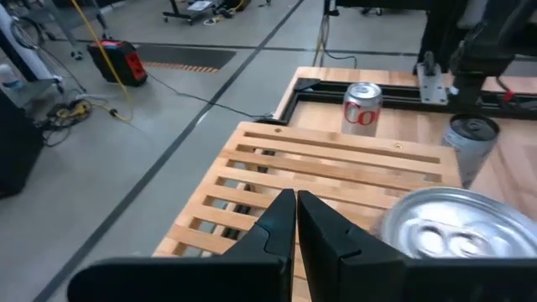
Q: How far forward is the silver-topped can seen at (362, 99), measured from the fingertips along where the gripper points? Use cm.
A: About 36.7 cm, forward only.
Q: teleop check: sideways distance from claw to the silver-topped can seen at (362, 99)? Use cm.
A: Around 14.4 cm to the right.
